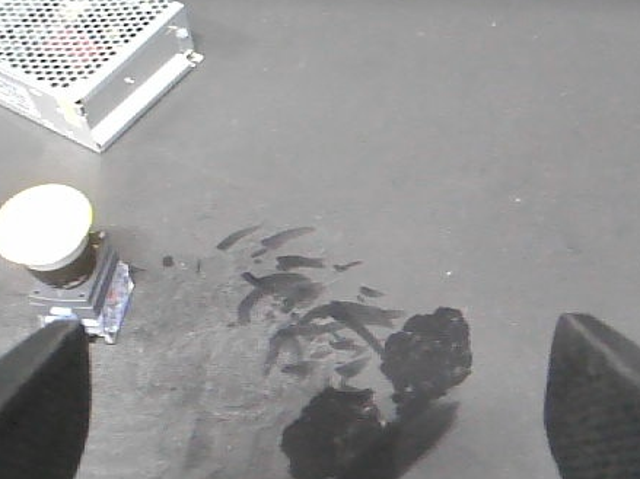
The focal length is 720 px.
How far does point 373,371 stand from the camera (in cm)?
33.1

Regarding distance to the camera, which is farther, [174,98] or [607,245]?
[174,98]

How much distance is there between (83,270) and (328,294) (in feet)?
0.376

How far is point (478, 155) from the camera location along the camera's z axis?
402mm

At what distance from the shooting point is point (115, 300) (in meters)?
0.345

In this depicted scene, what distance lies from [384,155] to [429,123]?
37 mm

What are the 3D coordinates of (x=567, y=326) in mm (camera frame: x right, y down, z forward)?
(39, 14, 115)

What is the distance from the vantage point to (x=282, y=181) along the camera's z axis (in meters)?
0.400

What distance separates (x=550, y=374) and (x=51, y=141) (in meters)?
0.371

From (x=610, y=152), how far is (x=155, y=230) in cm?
25.1

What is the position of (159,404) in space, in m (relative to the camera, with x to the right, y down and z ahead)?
(-0.071, 0.073, 0.328)

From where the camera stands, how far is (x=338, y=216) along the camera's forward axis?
383 millimetres

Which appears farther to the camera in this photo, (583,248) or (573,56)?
(573,56)

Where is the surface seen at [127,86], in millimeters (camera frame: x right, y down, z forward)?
(-113, -90, 422)

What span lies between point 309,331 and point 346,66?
0.618 feet

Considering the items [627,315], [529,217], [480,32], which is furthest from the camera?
[480,32]

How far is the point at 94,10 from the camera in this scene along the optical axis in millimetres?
437

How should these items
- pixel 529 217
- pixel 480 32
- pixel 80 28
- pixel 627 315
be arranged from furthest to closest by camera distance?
pixel 480 32
pixel 80 28
pixel 529 217
pixel 627 315

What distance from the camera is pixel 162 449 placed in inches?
12.46

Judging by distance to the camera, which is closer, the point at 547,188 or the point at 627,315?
the point at 627,315

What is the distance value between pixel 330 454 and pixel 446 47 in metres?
0.270

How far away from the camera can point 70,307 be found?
323 millimetres

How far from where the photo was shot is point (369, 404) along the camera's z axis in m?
0.322
